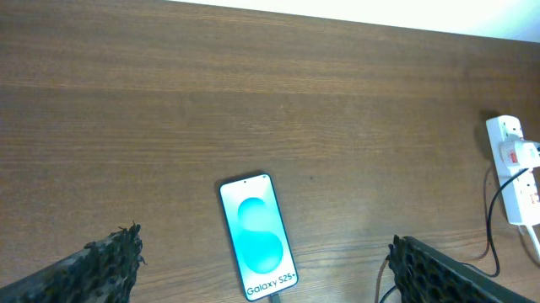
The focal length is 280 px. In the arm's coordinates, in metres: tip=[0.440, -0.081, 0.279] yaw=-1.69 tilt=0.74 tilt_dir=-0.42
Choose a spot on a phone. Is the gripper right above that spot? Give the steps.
Phone: at (268, 274)
Going straight down, the gripper lands at: (213, 227)
Offset right in the picture ≈ 0.075 m
Offset up in the picture ≈ -0.061 m
Picture right, in the arm's axes = (cos(yaw), sin(yaw)) = (cos(-1.69), sin(-1.69)) = (-0.119, -0.993)
Picture up, in the arm's axes = (-sin(yaw), cos(yaw)) = (0.993, -0.119)
Move = offset right · picture right + offset up · picture up = 0.075 · (-0.119, -0.993) + (-0.061) · (0.993, -0.119) = (-0.069, -0.067) m
Goal = tip + move = (0.440, -0.081) + (-0.069, -0.067) = (0.371, -0.148) m
Length of the move = √((-0.069)² + (-0.067)²) = 0.096 m
Lined up (within 0.02 m)? 0.096 ≥ 0.02, so no
